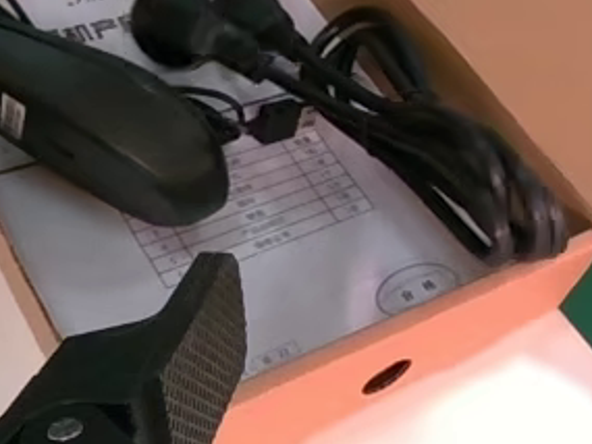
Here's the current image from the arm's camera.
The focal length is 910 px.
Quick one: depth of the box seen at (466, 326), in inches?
around 11.7 inches

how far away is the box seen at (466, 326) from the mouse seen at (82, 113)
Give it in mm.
around 138 millimeters

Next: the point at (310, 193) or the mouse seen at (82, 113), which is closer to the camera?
the mouse seen at (82, 113)

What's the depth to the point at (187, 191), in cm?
around 30.3 centimeters

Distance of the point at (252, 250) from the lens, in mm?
around 333 millimeters

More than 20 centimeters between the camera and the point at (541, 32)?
yep

